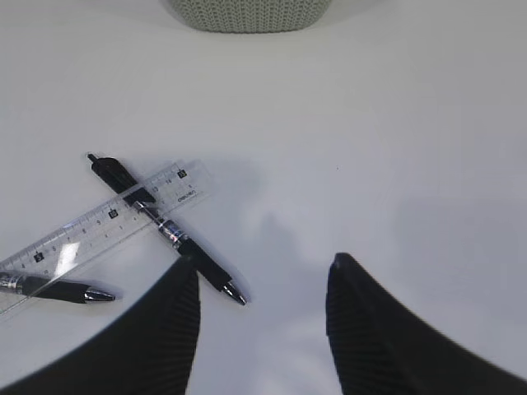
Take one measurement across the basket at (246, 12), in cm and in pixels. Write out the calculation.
Actual size: about 11.9 cm
Edges: (174, 16), (321, 16)
Size in the image = 321 - 174 = 147 px
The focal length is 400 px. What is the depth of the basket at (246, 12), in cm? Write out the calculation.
Depth = focal length * actual size / size in the image = 400 * 11.9 / 147 = 32.4 cm
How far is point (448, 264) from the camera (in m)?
0.256
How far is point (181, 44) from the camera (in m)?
0.321
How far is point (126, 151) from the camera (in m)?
0.286
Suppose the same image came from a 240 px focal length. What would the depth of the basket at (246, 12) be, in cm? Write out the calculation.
Depth = focal length * actual size / size in the image = 240 * 11.9 / 147 = 19.4 cm
